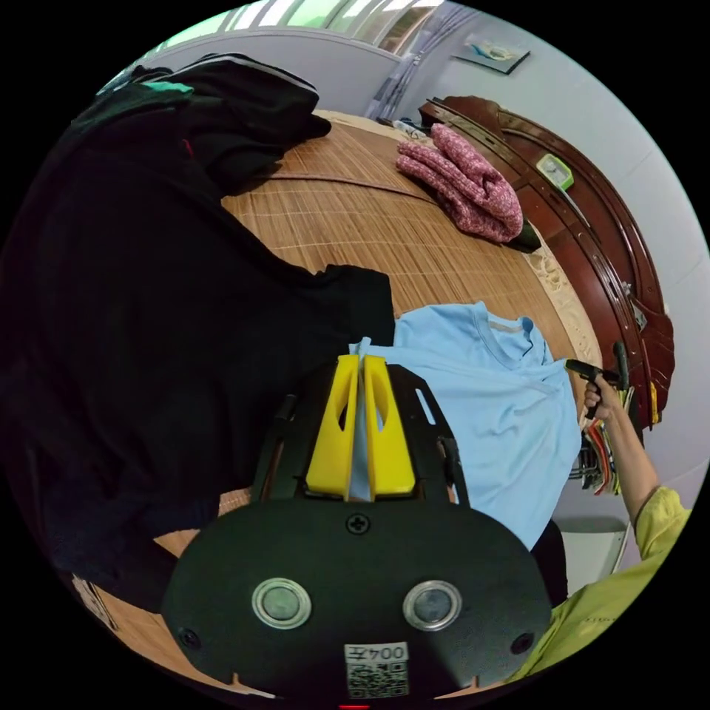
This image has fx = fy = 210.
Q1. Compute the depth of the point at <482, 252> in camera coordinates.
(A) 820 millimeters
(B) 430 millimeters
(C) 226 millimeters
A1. B

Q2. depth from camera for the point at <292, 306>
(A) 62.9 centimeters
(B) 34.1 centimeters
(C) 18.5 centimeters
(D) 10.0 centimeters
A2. C

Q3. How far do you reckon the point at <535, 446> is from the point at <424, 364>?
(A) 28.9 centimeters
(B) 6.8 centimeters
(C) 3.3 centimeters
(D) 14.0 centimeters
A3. A

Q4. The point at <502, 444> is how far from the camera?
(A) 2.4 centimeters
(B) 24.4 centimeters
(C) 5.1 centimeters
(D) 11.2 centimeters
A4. B

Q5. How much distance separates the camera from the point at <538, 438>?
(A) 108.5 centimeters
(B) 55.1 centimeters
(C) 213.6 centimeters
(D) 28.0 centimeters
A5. D

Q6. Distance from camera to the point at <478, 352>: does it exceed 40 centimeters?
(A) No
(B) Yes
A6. A

